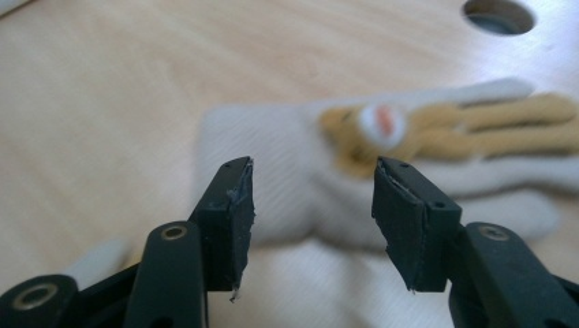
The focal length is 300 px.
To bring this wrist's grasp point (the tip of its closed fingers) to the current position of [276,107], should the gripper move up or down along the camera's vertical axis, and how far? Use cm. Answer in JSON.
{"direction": "up", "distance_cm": 4.0}

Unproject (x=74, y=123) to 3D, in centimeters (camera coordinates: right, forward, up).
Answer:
(-12.6, 17.4, 2.4)

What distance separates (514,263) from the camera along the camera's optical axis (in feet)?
0.185

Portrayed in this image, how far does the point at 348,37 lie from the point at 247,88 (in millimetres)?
84

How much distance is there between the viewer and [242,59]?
20.0 cm

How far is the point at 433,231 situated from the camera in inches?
2.75

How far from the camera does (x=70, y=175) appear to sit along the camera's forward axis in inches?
6.15

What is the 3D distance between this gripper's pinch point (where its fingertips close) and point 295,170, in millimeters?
46

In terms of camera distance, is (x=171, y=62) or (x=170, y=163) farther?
(x=171, y=62)

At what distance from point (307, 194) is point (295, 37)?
0.122m

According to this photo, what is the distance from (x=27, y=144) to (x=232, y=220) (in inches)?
6.54

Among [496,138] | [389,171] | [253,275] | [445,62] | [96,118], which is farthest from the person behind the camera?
[445,62]

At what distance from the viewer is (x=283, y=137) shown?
16.8 cm

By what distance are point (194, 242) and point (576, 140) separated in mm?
191

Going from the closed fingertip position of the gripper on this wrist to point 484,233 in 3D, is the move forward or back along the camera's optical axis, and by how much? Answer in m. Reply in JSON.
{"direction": "back", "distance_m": 0.047}

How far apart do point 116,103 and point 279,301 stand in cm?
15.1

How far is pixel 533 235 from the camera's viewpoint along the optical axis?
0.139 metres

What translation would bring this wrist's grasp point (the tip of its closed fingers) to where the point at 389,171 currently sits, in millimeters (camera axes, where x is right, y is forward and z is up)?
(22, -21, 4)

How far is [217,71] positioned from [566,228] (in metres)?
0.208

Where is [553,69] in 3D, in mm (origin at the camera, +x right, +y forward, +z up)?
(174, 193, 62)

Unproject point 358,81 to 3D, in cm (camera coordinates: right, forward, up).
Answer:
(4.4, 19.0, 5.3)

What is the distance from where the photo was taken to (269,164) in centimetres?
15.9

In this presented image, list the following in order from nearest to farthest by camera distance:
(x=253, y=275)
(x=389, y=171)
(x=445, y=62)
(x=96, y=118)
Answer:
(x=389, y=171), (x=253, y=275), (x=96, y=118), (x=445, y=62)

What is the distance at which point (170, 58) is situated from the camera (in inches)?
7.94

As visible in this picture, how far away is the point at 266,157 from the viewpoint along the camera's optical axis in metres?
0.161

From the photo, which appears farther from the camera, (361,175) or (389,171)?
(361,175)

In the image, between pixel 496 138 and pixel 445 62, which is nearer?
pixel 496 138
